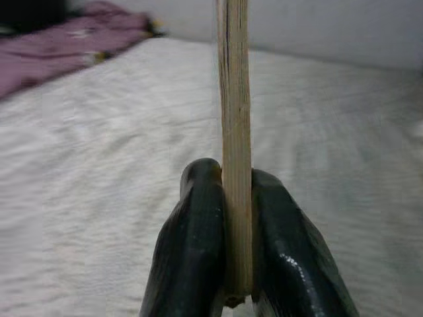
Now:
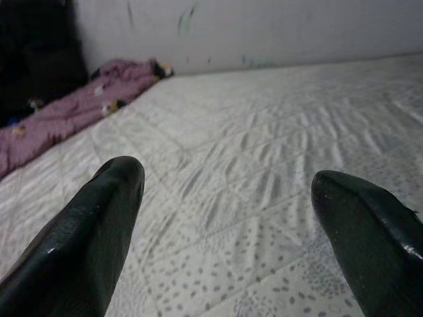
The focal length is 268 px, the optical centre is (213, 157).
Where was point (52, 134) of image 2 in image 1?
[26, 75]
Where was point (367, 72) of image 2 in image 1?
[356, 79]
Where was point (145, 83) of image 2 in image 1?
[135, 38]
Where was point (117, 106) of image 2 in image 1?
[103, 58]
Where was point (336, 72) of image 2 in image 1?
[327, 72]
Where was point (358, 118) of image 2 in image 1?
[344, 125]
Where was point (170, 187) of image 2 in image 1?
[161, 160]
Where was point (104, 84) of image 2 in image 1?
[88, 28]
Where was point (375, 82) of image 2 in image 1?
[362, 91]
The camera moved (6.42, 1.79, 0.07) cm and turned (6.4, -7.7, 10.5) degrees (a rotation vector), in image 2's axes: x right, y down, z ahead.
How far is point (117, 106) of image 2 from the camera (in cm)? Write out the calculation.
In image 1: (103, 58)
Lens distortion: small
With the camera's turn undone = (103, 58) rotated by (-6.4, 7.7, -10.5) degrees = (133, 111)
Disparity in x = 133 - 117 = 16 px
Pixels from centre = 133 - 213 = -80 px
Depth = (focal length × move right - pixels from centre × move ahead) / disparity = (268 × 6.42 - (-80) × 0.07) / 16 = (1720.56 - (-5.6)) / 16 = 1726.16 / 16 = 107.9 cm
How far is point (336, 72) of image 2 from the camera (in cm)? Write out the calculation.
In image 1: (327, 72)
Lens distortion: small
With the camera's turn undone = (327, 72) rotated by (-6.4, 7.7, -10.5) degrees = (352, 76)
Disparity in x = 352 - 336 = 16 px
Pixels from centre = 352 - 213 = 139 px
Depth = (focal length × move right - pixels from centre × move ahead) / disparity = (268 × 6.42 - 139 × 0.07) / 16 = (1720.56 - 9.73) / 16 = 1710.83 / 16 = 106.9 cm
